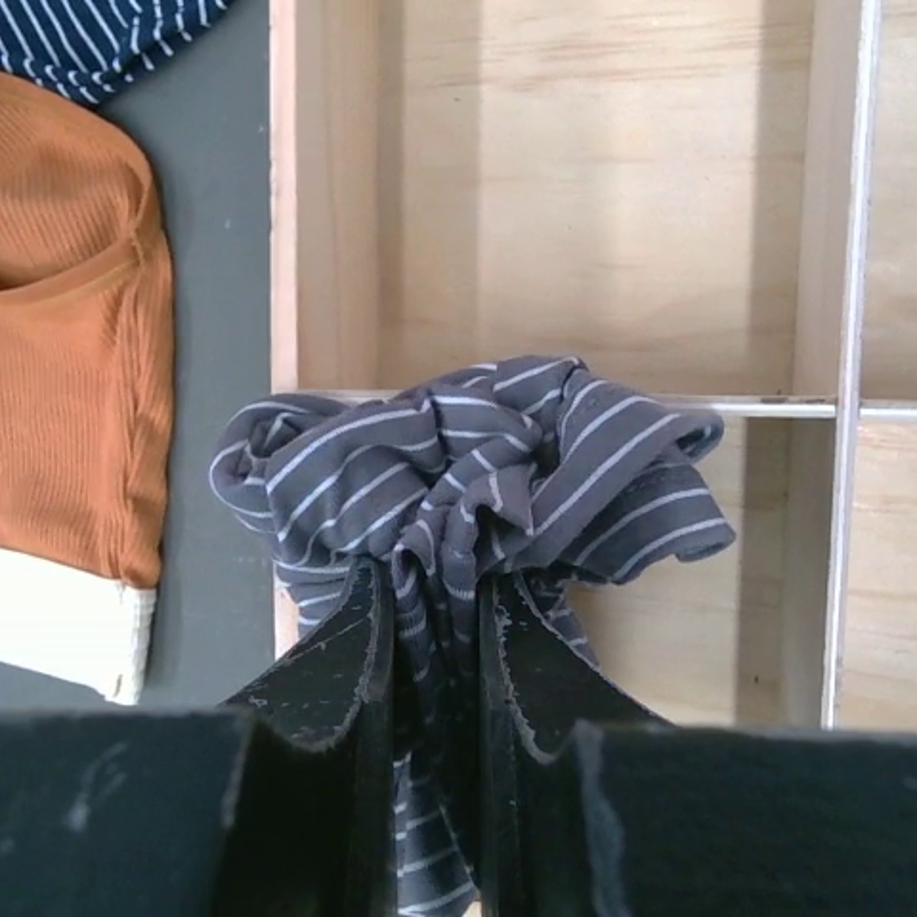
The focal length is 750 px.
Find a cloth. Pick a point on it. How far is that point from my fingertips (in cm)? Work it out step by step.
Where the fingertips would meet: at (447, 566), depth ≈ 14.9 cm
Cloth: at (14, 281), depth ≈ 21.9 cm
Forward = object depth − fingertip depth = 21.9 − 14.9 = 7.0 cm
Right of the fingertips ≈ -13.0 cm
Down from the fingertips ≈ -7.4 cm
Total distance = √(forward² + right² + down²) = √(7.0² + (-13.0)² + (-7.4)²) = 16.5 cm
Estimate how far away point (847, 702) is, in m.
0.181
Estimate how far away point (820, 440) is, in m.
0.148
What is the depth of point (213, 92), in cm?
20.8
